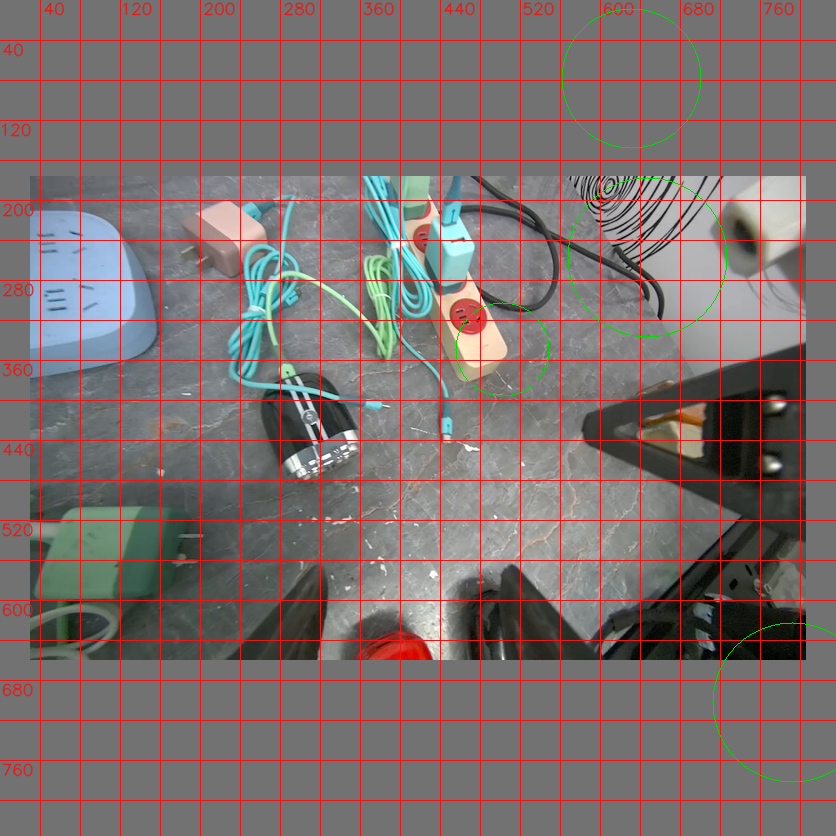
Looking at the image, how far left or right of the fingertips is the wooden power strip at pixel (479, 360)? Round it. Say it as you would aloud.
right six centimetres
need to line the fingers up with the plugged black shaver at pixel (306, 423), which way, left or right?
left
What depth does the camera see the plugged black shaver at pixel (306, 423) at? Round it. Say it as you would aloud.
eighteen centimetres
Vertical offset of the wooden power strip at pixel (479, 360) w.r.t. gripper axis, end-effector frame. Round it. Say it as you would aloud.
up two centimetres
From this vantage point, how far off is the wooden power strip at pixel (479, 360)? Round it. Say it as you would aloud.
twenty-five centimetres
